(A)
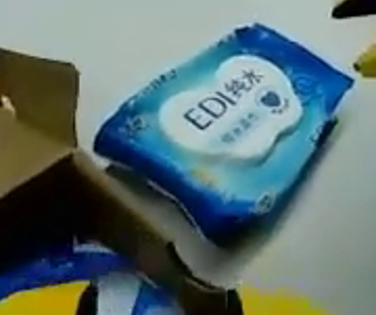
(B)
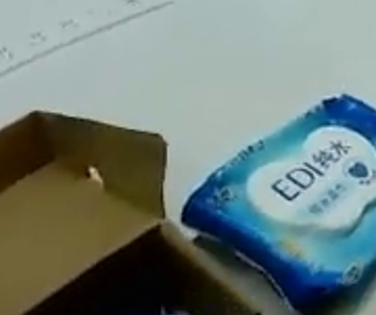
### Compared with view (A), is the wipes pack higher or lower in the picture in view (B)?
lower

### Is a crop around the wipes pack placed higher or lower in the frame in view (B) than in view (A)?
lower

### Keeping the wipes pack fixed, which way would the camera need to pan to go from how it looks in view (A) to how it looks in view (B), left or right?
left

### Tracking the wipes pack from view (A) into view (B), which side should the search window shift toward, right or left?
right

